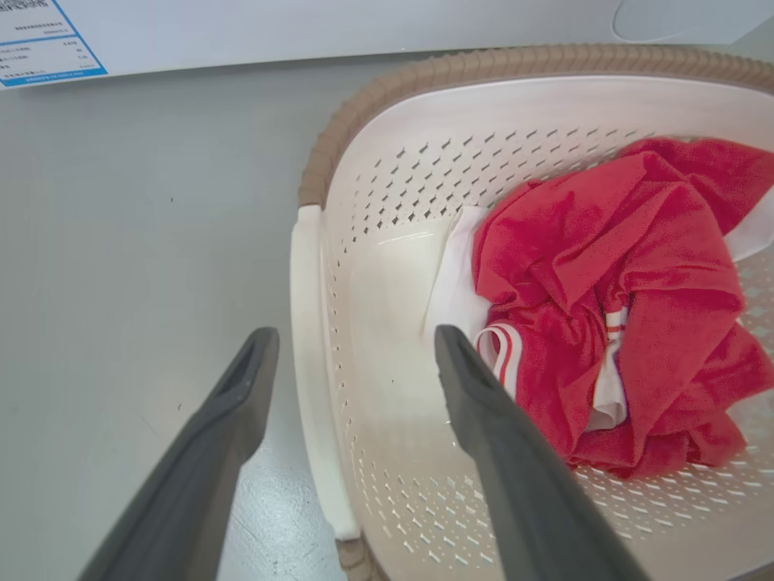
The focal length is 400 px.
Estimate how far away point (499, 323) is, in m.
0.27
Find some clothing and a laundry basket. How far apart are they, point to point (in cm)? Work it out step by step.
Clothing: pixel (609, 244), depth ≈ 22.5 cm
Laundry basket: pixel (477, 122), depth ≈ 19.9 cm
Difference across the image ≈ 10.3 cm
Depth difference = 22.5 − 19.9 = 2.6 cm
Distance = √(difference across the image² + depth difference²) = √(10.3² + 2.6²) = 10.6 cm
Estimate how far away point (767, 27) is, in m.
0.37
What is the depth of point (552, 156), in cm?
24.4
